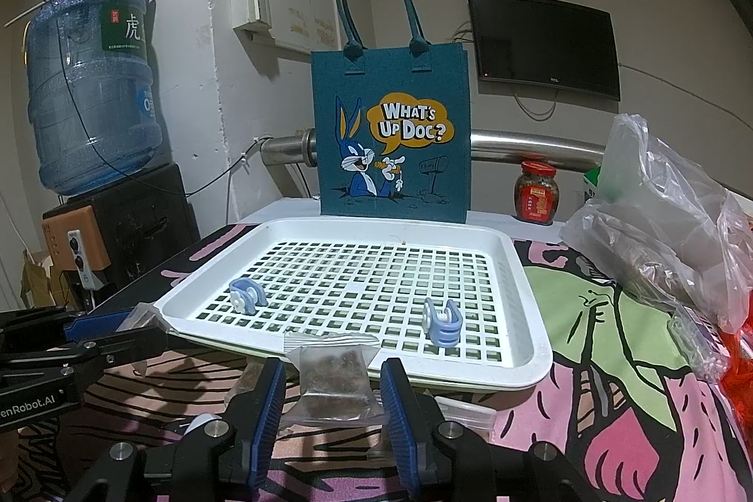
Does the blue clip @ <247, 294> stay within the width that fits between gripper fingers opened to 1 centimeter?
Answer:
no
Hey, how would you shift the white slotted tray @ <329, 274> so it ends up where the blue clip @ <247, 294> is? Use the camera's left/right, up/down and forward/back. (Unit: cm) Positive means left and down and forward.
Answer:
7.2, 1.8, -5.8
